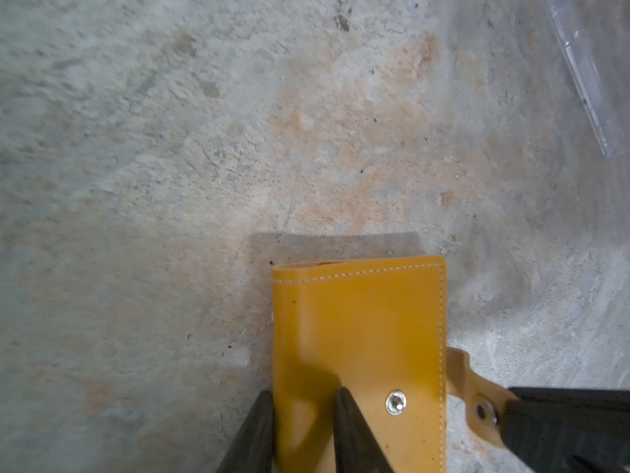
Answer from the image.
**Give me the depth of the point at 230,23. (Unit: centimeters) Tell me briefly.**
Maybe 8.5 centimetres.

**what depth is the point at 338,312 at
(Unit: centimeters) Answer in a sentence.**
I'd estimate 8.6 centimetres.

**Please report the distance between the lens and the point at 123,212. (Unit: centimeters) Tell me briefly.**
Somewhere near 7.3 centimetres.

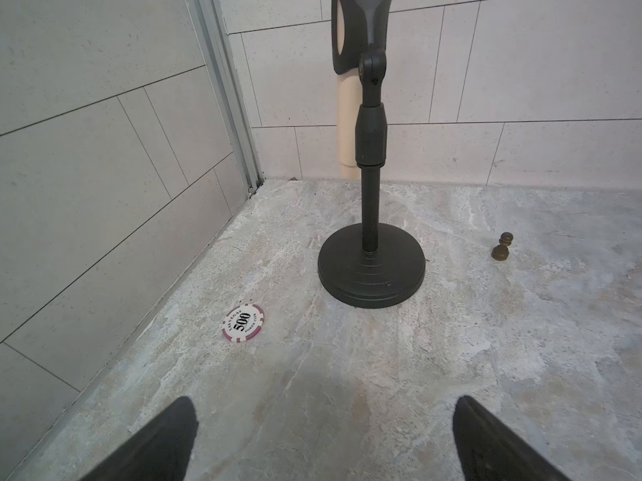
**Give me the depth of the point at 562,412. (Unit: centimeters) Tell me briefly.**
Maybe 16.8 centimetres.

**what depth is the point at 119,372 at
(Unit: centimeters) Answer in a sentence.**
I'd estimate 23.8 centimetres.

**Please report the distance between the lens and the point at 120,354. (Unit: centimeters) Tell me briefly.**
Somewhere near 27.5 centimetres.

